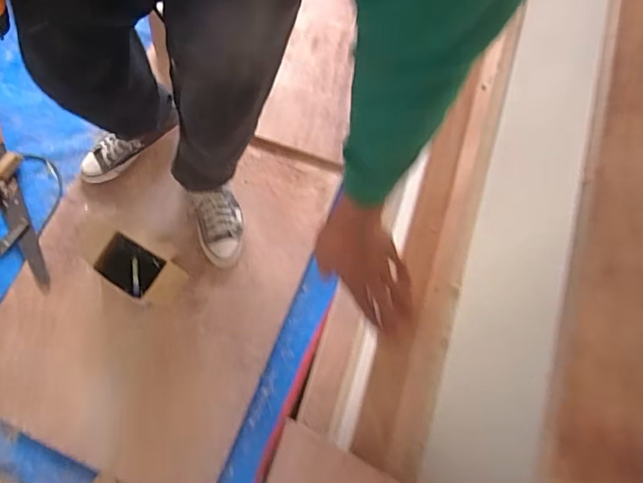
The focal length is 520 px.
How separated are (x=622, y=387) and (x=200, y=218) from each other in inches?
39.84

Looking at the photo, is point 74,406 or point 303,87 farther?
point 303,87

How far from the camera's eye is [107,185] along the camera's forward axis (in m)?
1.212

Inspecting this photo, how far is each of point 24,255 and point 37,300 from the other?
0.387 ft

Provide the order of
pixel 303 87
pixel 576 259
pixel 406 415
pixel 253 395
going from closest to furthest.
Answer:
1. pixel 576 259
2. pixel 406 415
3. pixel 253 395
4. pixel 303 87

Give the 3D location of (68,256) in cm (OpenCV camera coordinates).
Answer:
(-58.8, 3.6, 114.1)

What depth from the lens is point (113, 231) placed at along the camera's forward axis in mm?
1153

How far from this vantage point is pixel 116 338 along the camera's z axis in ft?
3.730

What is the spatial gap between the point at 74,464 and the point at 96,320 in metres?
0.297

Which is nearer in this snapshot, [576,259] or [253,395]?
[576,259]

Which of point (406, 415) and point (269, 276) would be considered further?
point (269, 276)

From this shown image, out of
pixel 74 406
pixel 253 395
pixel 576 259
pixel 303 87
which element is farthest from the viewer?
pixel 303 87

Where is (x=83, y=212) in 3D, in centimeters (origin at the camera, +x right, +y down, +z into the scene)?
(-57.1, -6.8, 117.6)

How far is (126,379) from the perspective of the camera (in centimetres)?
112.0

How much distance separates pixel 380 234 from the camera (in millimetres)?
679

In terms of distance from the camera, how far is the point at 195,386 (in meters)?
1.151

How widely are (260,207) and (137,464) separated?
62.3 centimetres

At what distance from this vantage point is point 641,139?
0.388 metres

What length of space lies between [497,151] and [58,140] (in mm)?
1032

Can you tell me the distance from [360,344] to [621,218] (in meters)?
0.742

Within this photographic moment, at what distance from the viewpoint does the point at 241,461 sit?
1149 mm

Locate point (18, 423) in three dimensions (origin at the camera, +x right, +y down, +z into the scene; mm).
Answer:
(-631, 379, 1035)

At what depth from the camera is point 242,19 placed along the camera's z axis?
1.898 ft
